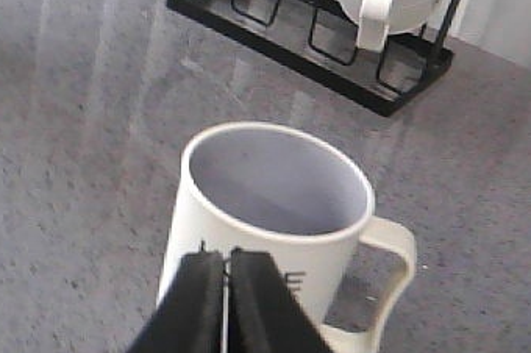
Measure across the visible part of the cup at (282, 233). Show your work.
Actual size ≈ 10.5 cm
Endpoints: (177, 198), (411, 277)
Apparent size = √((411 - 177)² + (277 - 198)²) = 247 px
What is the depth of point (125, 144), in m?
0.485
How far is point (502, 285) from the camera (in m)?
0.444
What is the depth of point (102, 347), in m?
0.350
